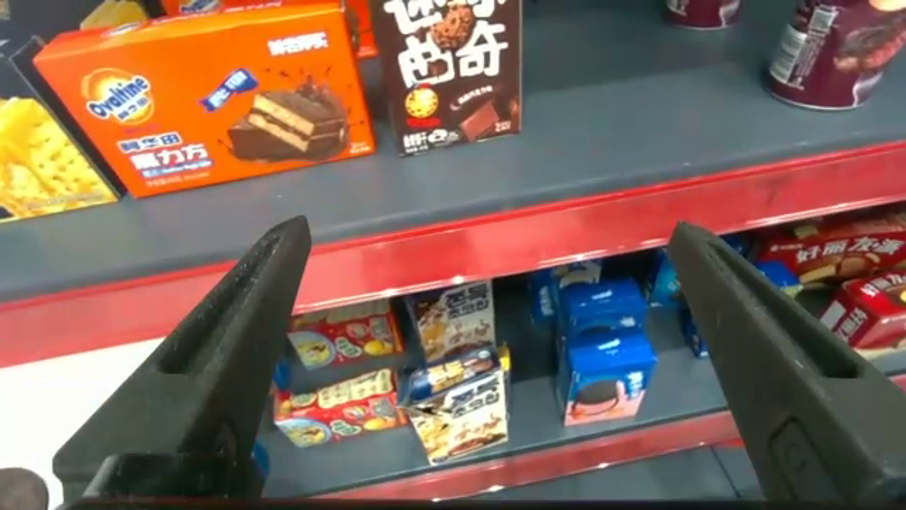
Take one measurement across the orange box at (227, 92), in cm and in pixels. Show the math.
Real size ≈ 16.8 cm
Endpoints: (76, 120), (356, 69)
Size in the image = √((356 - 76)² + (120 - 69)²) = 285 px
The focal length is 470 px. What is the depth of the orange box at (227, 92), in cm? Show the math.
Distance from the camera = focal length · real size / size in the image = 470 · 16.8 / 285 = 27.7 cm
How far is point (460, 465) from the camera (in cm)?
57.6
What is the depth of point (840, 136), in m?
0.308
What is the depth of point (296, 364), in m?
0.656
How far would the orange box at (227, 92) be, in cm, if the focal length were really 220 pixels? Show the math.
Distance from the camera = focal length · real size / size in the image = 220 · 16.8 / 285 = 13.0 cm
